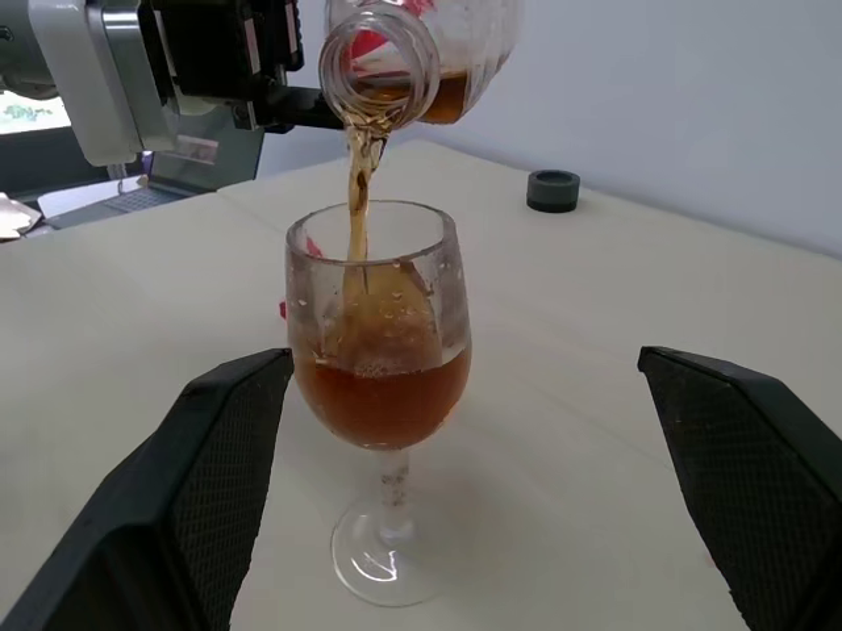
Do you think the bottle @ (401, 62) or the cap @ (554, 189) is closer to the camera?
the bottle
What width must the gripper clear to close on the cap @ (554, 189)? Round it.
6 cm
